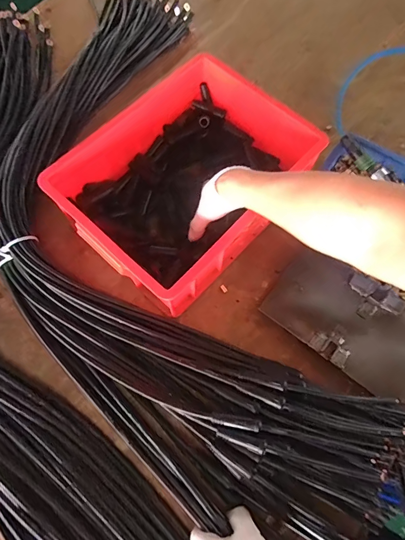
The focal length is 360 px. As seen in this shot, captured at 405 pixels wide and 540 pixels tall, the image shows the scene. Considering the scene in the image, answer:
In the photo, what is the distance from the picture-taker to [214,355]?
0.600 metres

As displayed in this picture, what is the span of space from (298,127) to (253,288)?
300 mm

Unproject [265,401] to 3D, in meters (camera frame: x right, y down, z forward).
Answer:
(0.094, 0.195, 0.539)

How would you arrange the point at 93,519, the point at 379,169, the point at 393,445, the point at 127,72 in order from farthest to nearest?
1. the point at 127,72
2. the point at 379,169
3. the point at 393,445
4. the point at 93,519

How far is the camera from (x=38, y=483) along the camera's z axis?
527 mm

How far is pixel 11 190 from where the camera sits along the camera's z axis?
654mm

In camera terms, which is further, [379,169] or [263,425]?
[379,169]

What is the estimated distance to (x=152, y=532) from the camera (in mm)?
522

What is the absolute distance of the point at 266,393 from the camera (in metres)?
0.546

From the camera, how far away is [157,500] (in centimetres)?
54.7

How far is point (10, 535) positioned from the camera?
1.695 ft

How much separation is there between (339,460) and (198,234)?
416mm

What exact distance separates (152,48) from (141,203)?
0.463 m

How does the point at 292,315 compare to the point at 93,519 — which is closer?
the point at 93,519

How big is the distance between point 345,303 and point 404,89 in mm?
566

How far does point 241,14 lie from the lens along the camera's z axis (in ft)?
3.068

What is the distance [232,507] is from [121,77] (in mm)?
892

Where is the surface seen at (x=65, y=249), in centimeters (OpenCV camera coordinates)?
(-26.7, -4.1, 71.1)

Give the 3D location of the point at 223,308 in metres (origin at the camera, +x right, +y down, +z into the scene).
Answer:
(0.038, 0.070, 0.660)

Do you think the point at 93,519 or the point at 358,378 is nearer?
the point at 93,519

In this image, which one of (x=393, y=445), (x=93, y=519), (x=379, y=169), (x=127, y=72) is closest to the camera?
(x=93, y=519)

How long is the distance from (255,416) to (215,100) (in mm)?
601

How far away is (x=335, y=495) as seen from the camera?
1.776 feet
